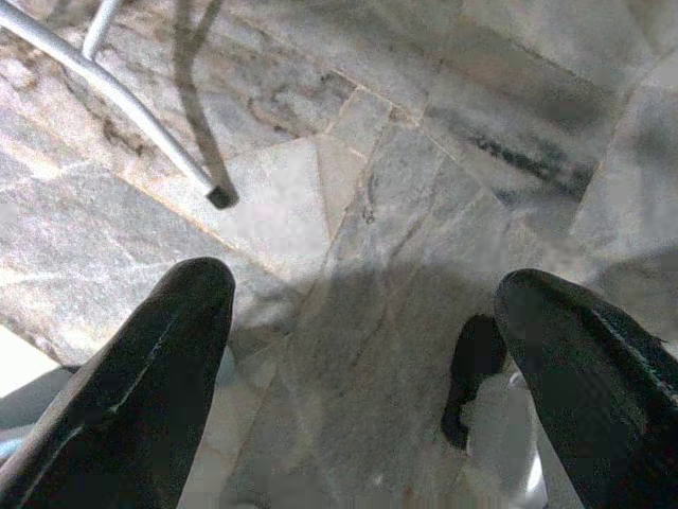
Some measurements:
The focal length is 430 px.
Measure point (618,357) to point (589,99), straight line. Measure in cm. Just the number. 68.4
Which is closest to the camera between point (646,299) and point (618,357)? point (618,357)
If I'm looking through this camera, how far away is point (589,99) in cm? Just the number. 62.0
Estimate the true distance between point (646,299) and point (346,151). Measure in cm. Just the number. 48.5
